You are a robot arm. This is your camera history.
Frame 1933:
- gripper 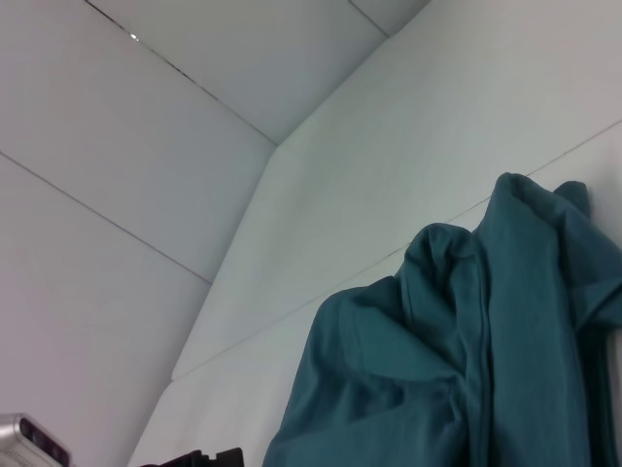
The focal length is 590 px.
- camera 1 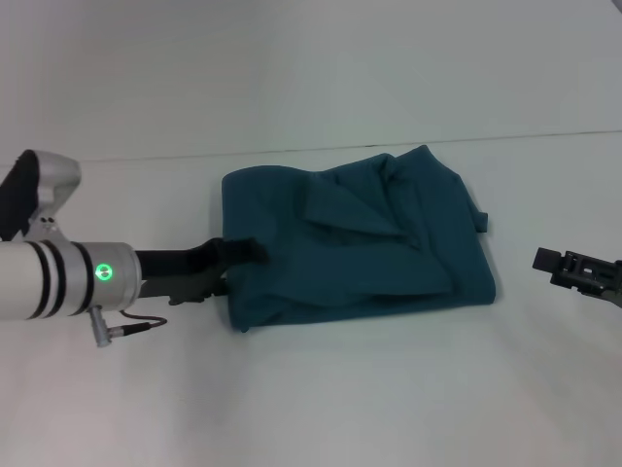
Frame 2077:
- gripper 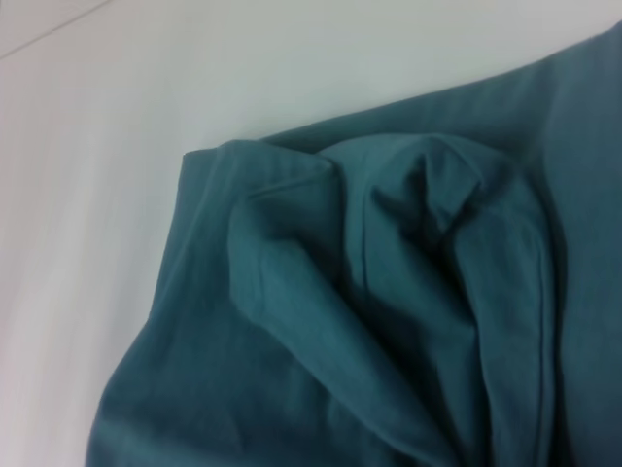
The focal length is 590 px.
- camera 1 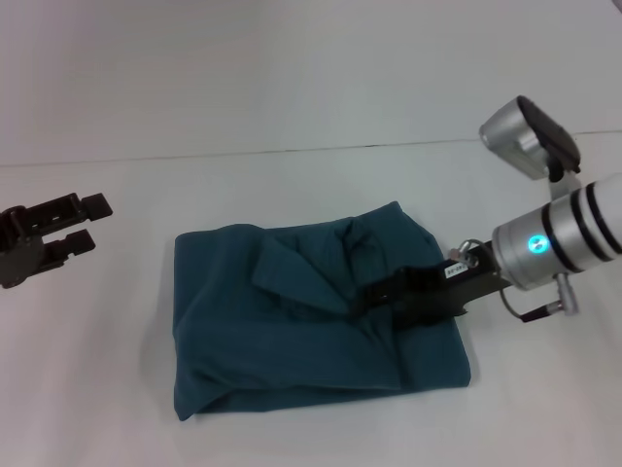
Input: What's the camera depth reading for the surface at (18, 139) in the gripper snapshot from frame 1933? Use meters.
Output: 1.008 meters
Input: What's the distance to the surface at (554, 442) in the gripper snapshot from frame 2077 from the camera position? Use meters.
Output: 0.192 meters
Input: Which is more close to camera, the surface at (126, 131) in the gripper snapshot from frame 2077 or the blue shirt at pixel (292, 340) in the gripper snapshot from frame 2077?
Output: The blue shirt at pixel (292, 340) in the gripper snapshot from frame 2077
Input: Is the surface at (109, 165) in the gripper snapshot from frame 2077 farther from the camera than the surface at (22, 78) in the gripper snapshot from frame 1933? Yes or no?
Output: No
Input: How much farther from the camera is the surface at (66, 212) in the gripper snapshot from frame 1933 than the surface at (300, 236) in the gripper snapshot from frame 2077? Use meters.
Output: 0.765 meters
